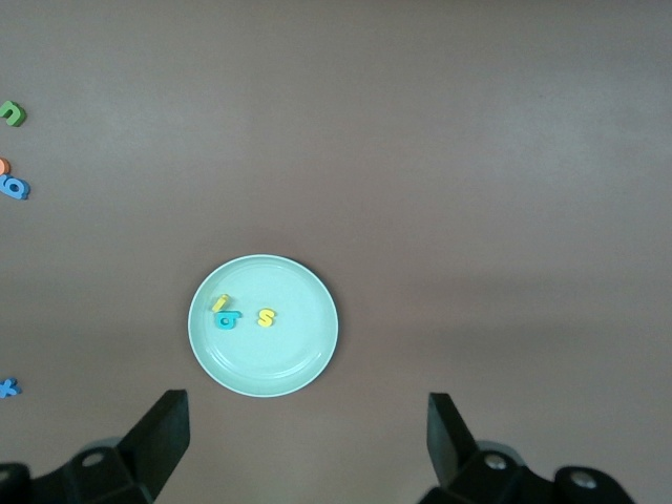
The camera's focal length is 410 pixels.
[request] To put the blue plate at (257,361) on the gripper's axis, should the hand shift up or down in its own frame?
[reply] down
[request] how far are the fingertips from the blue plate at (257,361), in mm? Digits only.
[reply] 427
